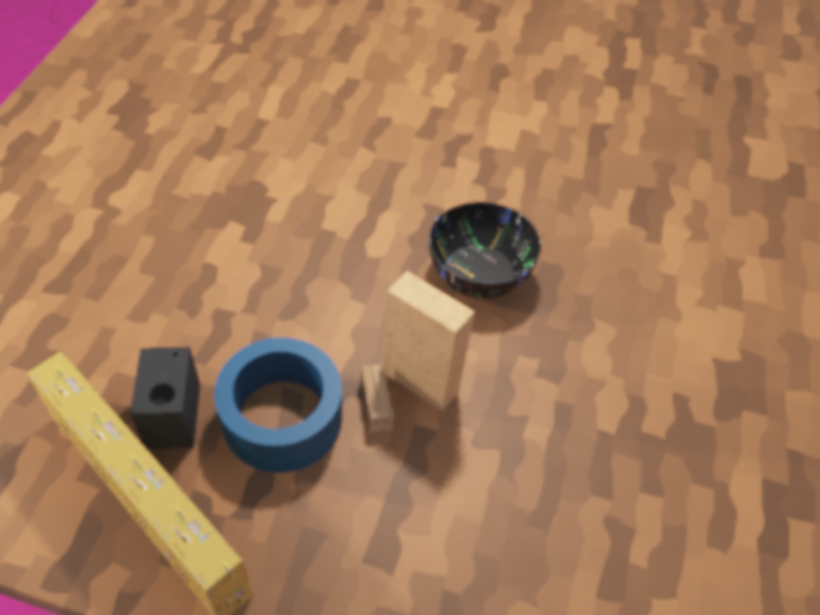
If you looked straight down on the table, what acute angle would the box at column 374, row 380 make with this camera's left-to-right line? 80°
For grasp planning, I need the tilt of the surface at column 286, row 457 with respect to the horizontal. 90°
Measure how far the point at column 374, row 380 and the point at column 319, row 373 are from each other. 0.05 m
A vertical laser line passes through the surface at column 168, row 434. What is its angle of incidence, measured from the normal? 90°
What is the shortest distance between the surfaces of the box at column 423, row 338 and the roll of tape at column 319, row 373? 0.05 m
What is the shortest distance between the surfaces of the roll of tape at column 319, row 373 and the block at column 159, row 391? 0.02 m
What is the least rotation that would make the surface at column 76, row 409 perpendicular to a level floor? 90°
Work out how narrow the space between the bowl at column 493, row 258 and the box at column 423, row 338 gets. 0.07 m
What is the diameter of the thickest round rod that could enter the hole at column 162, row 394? 0.02 m
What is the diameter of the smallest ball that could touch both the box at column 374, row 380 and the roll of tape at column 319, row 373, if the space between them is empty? 0.02 m
